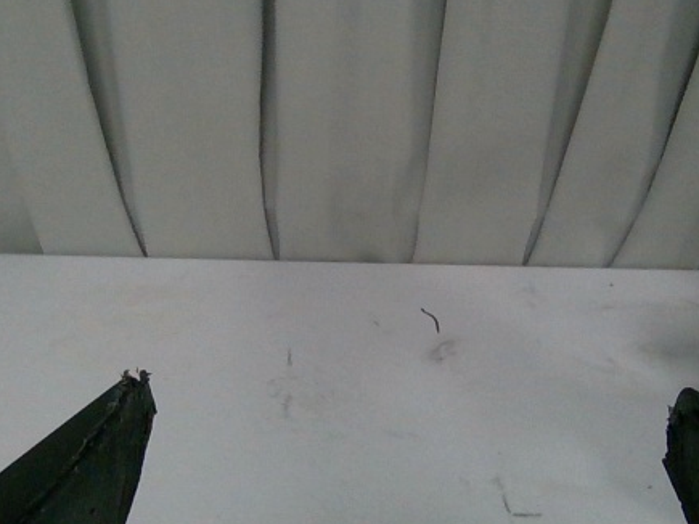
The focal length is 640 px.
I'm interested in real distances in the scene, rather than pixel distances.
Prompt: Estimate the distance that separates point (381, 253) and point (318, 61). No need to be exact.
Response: 20 cm

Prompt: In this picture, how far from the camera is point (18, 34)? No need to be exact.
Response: 46 cm

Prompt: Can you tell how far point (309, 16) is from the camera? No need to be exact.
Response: 46 cm

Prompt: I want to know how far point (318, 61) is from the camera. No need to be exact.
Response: 48 cm

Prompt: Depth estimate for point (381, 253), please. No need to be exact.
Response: 61 cm

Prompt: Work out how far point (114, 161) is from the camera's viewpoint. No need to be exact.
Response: 54 cm

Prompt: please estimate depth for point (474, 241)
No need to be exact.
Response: 60 cm

